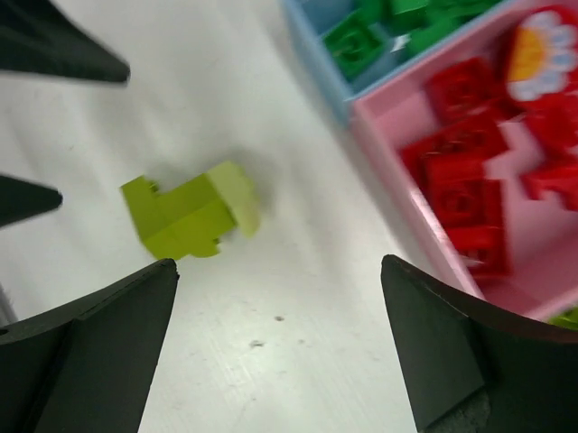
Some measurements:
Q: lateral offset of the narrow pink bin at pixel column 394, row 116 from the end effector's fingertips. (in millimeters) 80 to the right
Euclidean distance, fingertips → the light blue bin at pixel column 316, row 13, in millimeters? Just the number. 171
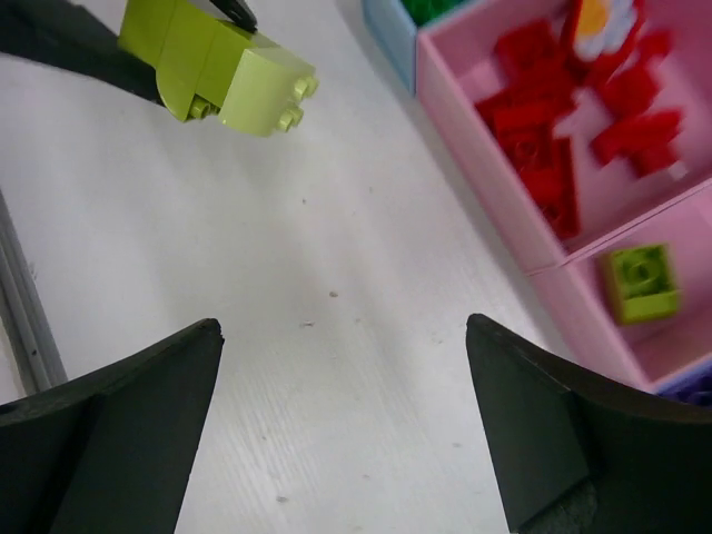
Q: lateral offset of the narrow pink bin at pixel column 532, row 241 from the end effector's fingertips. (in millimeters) 103 to the right
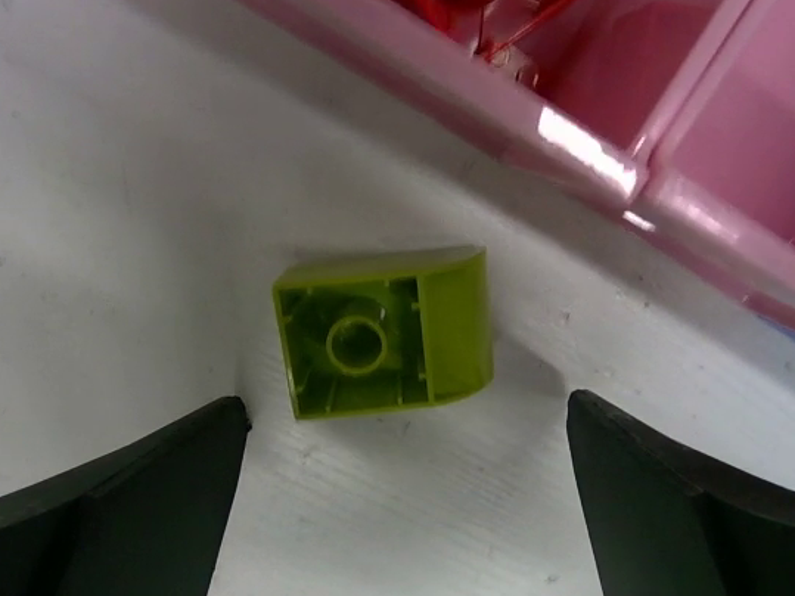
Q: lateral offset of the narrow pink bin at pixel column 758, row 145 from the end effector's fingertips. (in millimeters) 83 to the right
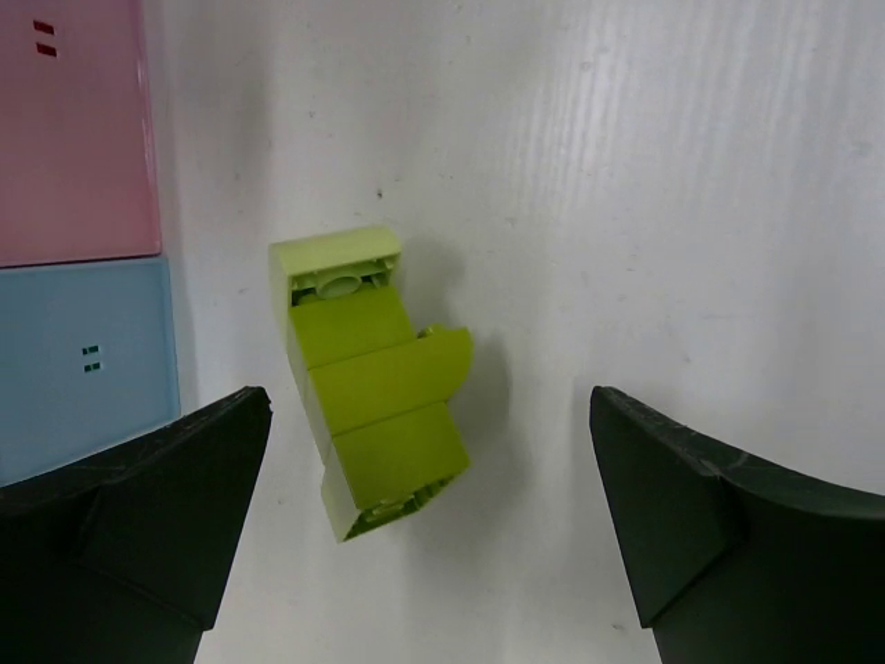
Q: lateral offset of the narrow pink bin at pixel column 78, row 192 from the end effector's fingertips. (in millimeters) 127 to the left
